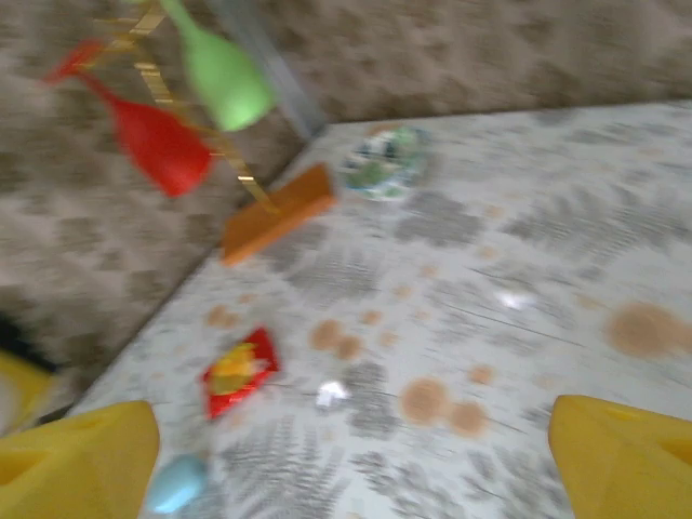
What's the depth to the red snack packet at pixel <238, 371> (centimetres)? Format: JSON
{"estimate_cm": 47.8}
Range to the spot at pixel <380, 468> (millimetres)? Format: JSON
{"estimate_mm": 336}
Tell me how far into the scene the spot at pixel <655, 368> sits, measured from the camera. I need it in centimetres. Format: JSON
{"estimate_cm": 28.4}
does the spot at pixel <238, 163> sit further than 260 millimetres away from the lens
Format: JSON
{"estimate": true}
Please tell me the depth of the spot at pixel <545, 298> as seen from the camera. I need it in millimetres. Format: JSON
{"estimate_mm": 360}
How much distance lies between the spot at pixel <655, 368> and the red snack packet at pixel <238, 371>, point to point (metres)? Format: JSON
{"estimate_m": 0.390}
